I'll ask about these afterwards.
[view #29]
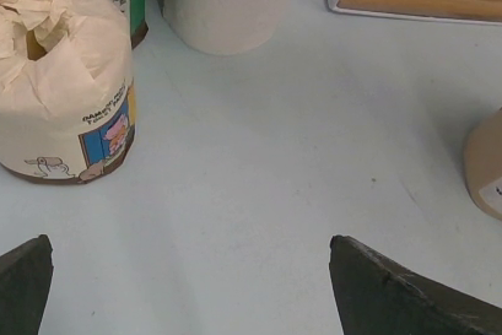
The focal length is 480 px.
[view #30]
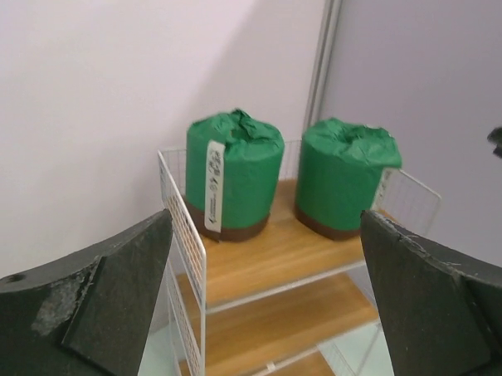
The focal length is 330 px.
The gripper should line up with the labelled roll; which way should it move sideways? Right
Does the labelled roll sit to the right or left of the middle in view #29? Left
